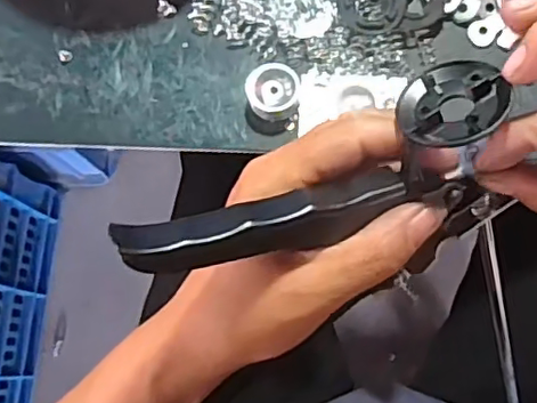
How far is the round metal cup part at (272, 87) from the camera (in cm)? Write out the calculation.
Endpoints: (272, 62), (272, 119)
True size ~ 3.9 cm
Size in the image = 119 - 62 = 57 px
Focal length ~ 640 px
Depth = focal length * true size / size in the image = 640 * 3.9 / 57 = 43.8 cm
